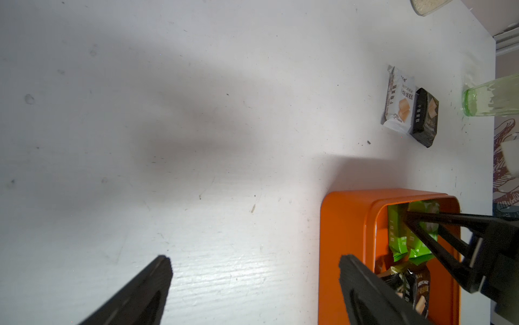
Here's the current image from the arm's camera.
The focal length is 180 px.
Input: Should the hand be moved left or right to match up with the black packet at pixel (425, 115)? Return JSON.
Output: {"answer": "right"}
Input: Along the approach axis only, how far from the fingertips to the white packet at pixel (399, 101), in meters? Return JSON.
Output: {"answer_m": 0.203}
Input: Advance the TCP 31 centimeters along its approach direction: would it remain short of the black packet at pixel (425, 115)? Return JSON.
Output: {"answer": false}
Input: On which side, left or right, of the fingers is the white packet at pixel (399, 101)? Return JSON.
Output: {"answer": "right"}
